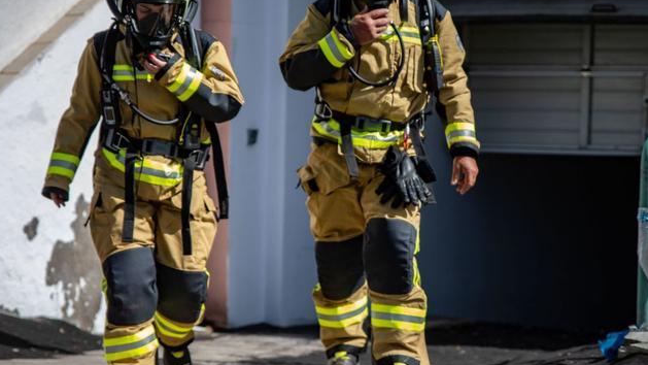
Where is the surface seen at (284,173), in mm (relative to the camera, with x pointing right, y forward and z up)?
(-309, 19973, 69)

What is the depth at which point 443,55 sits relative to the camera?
11.3 metres

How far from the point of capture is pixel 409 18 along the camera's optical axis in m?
11.2

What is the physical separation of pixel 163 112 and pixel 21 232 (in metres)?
5.30

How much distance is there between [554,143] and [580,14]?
11.0ft

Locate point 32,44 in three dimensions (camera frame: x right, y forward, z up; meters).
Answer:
(-1.89, 16.44, 0.89)

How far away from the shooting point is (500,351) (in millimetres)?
19006

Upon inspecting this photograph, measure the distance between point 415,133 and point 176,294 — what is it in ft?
4.36

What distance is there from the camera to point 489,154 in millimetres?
26755

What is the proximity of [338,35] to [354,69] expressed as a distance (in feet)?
0.89

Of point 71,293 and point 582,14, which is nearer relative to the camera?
point 71,293

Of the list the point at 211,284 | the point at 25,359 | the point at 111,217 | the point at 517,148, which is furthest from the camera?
the point at 517,148

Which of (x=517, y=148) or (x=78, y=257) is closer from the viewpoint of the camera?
(x=78, y=257)

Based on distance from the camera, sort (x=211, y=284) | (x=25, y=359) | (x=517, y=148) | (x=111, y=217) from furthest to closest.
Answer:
(x=517, y=148)
(x=211, y=284)
(x=25, y=359)
(x=111, y=217)

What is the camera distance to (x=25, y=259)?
52.4 feet

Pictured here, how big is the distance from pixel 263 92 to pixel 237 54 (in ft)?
2.02

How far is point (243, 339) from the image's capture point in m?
18.8

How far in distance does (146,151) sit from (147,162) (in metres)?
0.09

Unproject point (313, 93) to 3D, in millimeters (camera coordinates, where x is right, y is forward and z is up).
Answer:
(-83, 20441, 719)

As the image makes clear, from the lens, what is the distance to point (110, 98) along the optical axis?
1073cm

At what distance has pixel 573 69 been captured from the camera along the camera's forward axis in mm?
24159

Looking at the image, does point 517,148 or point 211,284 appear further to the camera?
point 517,148

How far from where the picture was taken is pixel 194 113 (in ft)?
36.0
